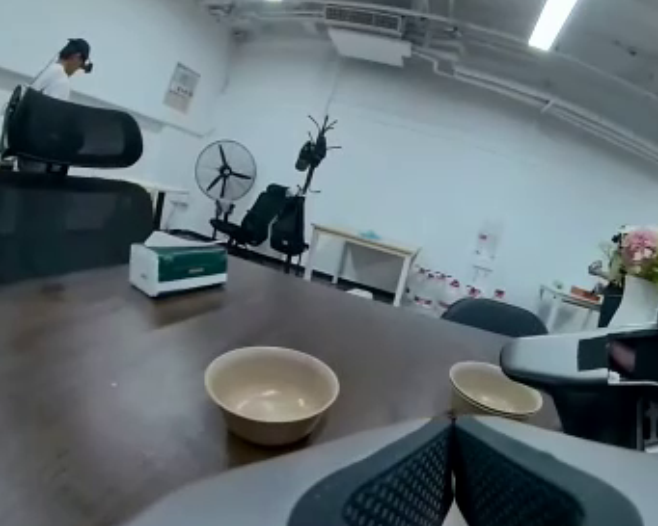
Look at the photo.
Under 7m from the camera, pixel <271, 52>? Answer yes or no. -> Yes.
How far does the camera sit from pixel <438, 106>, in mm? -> 3095mm.
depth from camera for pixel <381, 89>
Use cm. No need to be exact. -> 334cm.
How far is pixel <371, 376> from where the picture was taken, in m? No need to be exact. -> 0.37m.
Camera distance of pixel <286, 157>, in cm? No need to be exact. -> 380cm.
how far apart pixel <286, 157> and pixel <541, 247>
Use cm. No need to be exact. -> 333cm.
